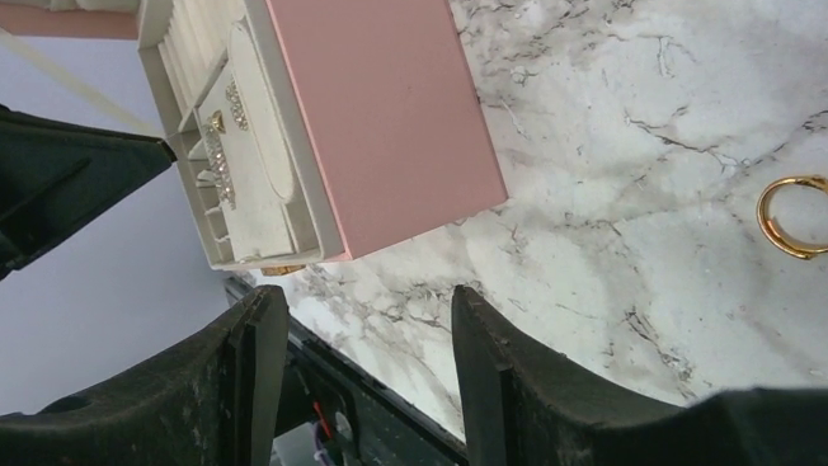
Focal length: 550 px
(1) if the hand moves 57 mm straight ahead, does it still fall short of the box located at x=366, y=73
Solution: yep
